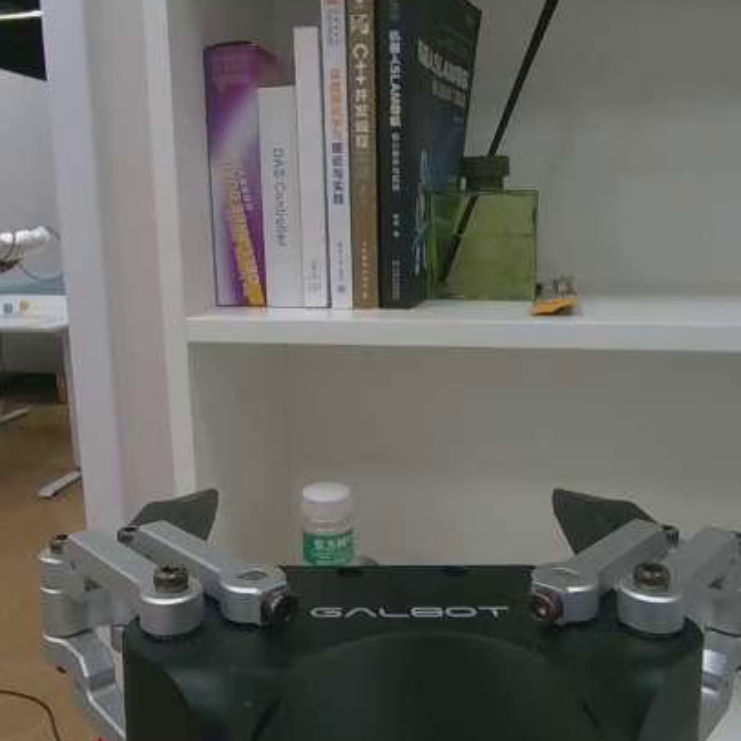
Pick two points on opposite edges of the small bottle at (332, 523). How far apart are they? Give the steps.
True size ≈ 3.9 cm
Edge pixels: (303, 523), (353, 523)
Apparent size = 353 − 303 = 50 px
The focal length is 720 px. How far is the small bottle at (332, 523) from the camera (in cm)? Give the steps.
Distance = focal length × true size / apparent size = 720 × 3.9 / 50 = 56.2 cm
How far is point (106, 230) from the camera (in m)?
0.805
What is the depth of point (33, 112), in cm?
496.5
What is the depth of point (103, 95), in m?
0.781
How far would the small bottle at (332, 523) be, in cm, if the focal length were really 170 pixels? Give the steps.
Distance = focal length × true size / apparent size = 170 × 3.9 / 50 = 13.3 cm
